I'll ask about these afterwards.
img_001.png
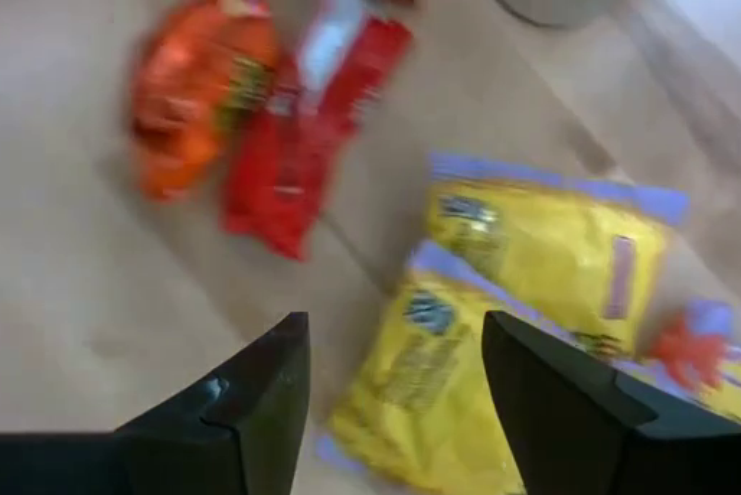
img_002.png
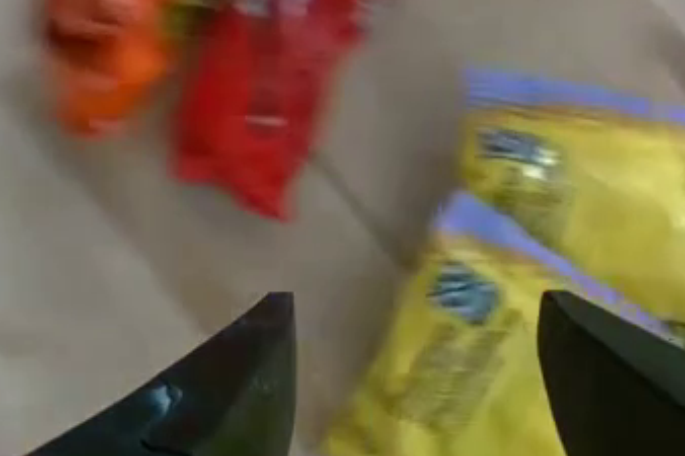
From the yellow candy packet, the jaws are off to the left as seen in the photo.
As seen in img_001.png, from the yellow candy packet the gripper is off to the left.
